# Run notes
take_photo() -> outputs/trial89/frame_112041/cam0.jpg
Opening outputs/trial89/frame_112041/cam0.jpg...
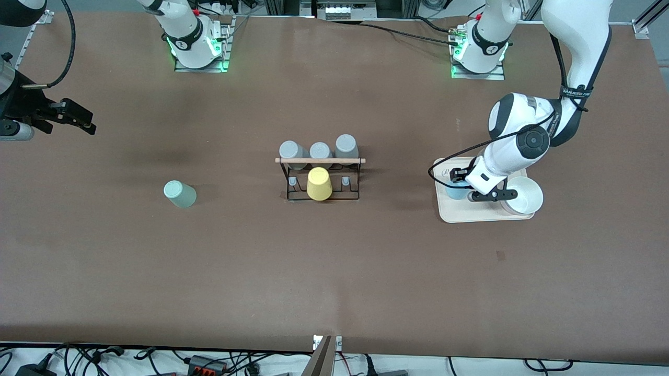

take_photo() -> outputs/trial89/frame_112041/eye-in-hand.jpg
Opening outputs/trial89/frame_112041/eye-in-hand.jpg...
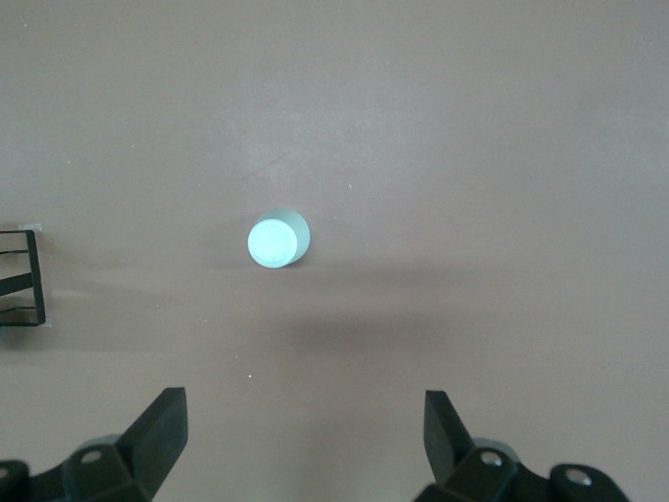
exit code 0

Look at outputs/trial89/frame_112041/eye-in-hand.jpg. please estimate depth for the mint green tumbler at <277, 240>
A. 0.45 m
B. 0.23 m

A

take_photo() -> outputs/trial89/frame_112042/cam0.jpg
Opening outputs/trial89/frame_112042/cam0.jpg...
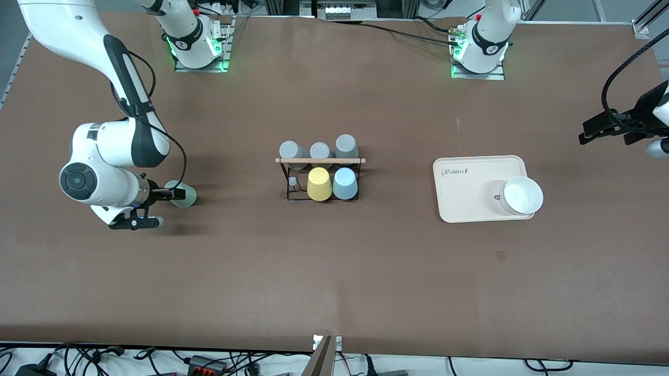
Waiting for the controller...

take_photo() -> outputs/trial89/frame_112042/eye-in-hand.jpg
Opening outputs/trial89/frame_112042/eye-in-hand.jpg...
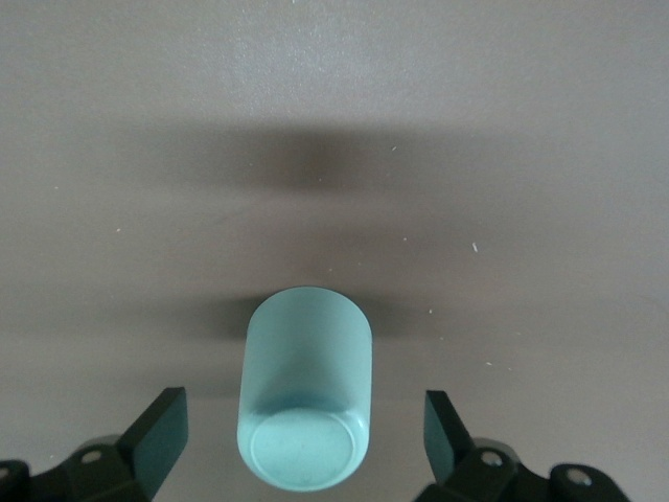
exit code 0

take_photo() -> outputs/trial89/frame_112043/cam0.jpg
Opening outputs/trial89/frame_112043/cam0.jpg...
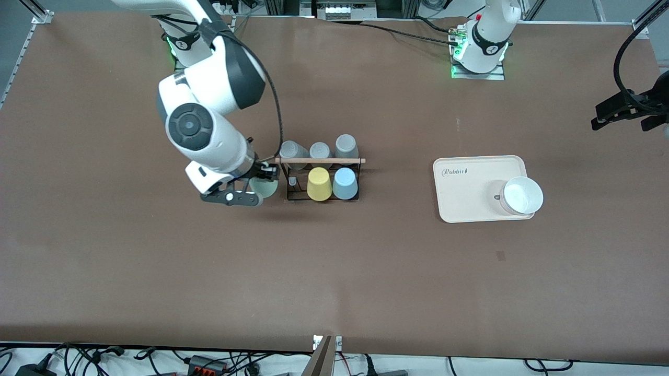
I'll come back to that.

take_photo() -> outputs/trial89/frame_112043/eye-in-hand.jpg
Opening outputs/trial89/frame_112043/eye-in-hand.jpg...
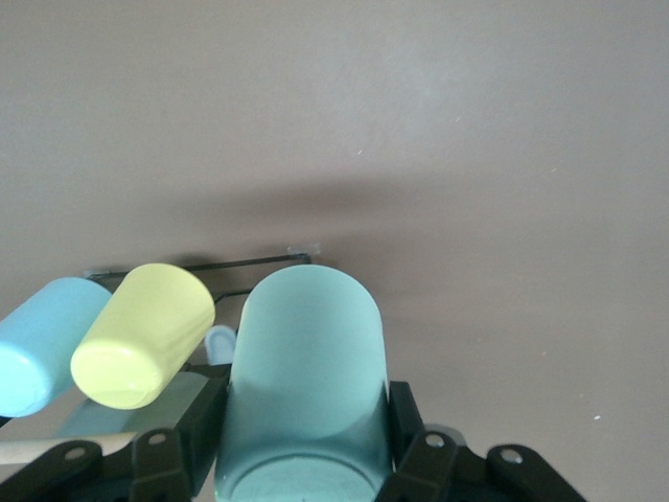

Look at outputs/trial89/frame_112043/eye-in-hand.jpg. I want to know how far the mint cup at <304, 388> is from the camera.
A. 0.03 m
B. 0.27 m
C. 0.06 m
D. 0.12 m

D

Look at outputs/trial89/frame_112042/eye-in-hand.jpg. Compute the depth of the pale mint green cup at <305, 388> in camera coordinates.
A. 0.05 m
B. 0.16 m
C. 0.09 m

B

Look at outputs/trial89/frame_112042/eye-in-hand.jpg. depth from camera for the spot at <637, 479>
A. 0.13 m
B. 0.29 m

B

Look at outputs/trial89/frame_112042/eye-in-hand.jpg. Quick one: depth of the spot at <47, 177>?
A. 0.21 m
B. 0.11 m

A

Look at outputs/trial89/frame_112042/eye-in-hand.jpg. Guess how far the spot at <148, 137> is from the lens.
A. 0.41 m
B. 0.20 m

B

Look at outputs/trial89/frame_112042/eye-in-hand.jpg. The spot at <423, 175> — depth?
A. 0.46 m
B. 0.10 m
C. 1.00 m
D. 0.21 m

D

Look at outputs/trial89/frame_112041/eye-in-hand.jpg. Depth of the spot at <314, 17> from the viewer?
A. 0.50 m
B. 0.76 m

A

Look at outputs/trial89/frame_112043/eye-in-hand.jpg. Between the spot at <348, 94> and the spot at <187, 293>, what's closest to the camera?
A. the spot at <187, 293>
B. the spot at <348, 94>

A

